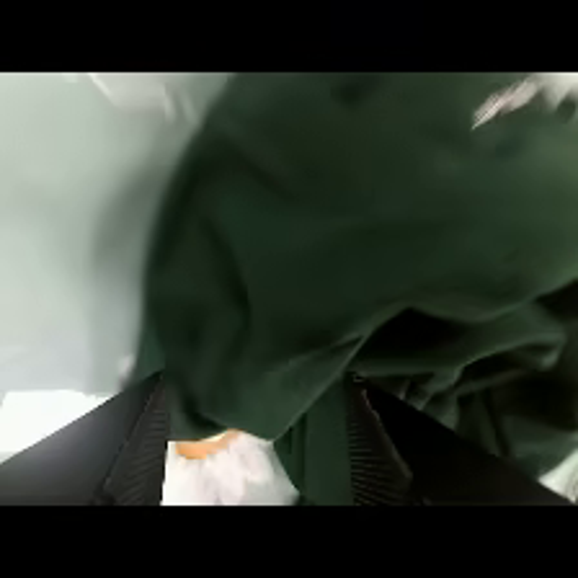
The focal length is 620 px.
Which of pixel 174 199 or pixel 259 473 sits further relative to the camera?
pixel 259 473

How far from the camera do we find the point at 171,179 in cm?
19.8

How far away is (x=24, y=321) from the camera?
18.2cm

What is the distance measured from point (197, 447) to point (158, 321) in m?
0.063

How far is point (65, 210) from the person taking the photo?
0.585ft

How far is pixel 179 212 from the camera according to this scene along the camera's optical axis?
0.669ft

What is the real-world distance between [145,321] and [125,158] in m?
0.056

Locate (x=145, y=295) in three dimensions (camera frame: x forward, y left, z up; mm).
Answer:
(207, 41, 1)

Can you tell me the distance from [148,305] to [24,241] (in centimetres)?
4.9

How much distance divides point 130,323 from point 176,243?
31mm

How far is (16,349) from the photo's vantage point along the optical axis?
0.184 metres

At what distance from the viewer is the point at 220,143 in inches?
7.96

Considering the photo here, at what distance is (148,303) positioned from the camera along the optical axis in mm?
209

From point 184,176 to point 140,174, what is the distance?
0.016 metres

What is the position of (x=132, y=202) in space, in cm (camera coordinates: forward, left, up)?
(19.2, 4.2, 3.0)

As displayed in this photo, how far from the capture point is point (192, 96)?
19.2 centimetres

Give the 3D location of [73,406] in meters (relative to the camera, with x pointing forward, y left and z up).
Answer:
(0.204, 0.064, -0.035)

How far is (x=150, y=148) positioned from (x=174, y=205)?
0.068 ft

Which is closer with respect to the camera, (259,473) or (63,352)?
(63,352)

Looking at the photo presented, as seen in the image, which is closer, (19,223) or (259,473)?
(19,223)

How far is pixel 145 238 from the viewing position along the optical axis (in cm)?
20.0
